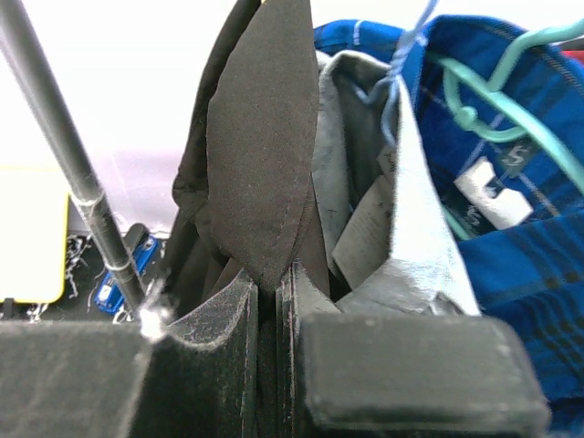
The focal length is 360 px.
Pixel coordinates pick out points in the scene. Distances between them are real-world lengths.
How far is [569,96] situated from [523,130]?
0.079 feet

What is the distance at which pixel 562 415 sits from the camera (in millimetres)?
227

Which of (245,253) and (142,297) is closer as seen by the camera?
(245,253)

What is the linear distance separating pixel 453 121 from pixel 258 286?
0.179 m

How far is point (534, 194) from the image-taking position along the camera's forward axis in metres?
0.198

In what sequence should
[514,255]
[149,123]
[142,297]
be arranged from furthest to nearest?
[149,123]
[142,297]
[514,255]

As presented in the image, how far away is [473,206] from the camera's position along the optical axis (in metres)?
0.236

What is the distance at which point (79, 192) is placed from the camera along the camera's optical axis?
258 millimetres

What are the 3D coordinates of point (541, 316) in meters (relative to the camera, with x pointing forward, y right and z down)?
(0.211, 0.148, 0.056)

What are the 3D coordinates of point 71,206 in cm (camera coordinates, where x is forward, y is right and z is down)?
(62.3, -38.7, -2.7)

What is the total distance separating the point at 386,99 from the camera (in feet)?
0.628

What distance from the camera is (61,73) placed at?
1.455ft

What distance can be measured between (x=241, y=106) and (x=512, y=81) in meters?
0.155

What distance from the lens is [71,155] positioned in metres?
0.233

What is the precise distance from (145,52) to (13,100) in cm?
20.3

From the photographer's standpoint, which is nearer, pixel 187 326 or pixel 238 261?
pixel 187 326

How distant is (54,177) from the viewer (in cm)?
56.9

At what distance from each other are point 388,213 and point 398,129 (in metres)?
0.058

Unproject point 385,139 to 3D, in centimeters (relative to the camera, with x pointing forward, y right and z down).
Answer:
(20.6, 5.3, -4.8)

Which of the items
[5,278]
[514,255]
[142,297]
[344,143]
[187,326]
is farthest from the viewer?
[5,278]

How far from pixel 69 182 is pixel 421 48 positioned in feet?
0.787

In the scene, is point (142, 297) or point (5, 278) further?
point (5, 278)

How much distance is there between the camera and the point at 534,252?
0.193 m
